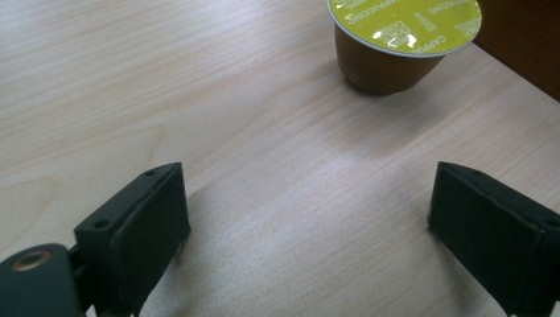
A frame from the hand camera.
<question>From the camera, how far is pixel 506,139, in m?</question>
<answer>0.121</answer>
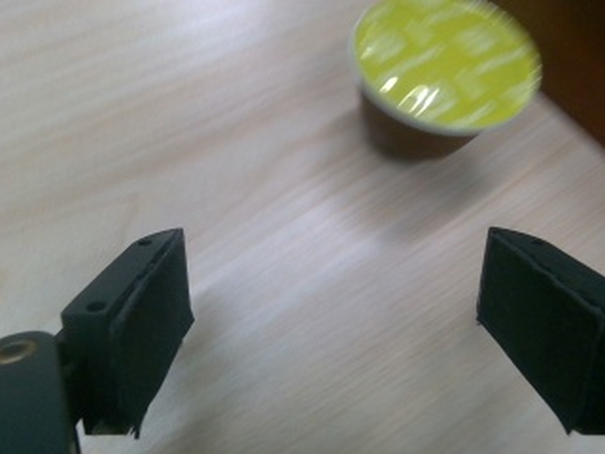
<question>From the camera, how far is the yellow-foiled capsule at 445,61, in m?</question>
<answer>0.118</answer>
